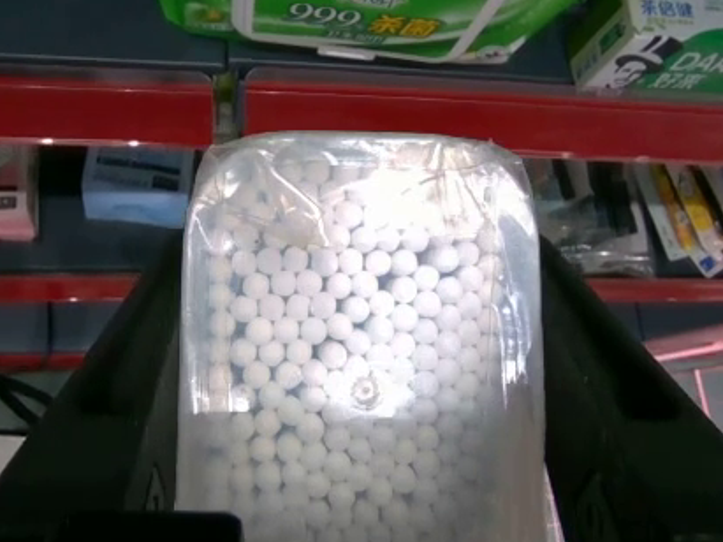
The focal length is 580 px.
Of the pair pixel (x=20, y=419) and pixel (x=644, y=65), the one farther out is pixel (x=20, y=419).
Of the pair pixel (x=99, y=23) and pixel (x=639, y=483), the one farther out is pixel (x=99, y=23).
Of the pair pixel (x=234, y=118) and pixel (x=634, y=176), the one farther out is pixel (x=634, y=176).
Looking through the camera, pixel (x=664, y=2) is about 29.6 cm away.
